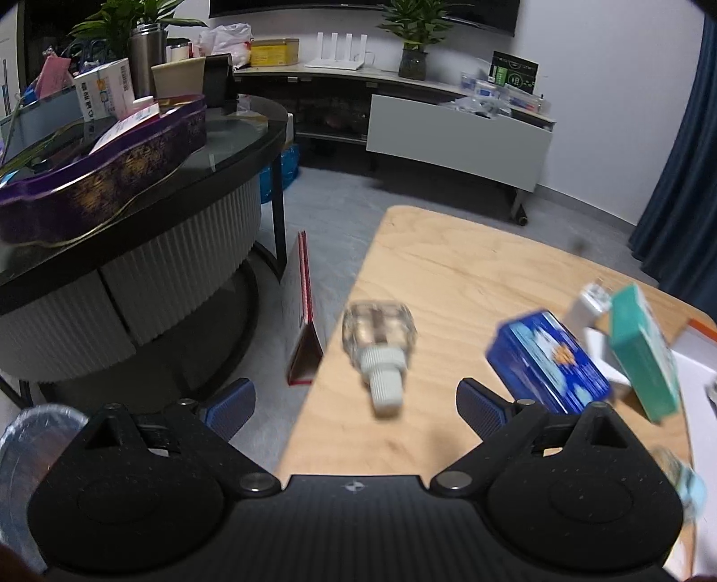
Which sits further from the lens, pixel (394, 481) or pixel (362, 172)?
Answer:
pixel (362, 172)
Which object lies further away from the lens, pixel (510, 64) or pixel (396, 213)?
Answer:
pixel (510, 64)
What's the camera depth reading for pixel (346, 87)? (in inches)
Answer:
34.0
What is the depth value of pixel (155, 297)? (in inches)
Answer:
11.7
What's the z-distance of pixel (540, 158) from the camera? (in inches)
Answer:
30.9
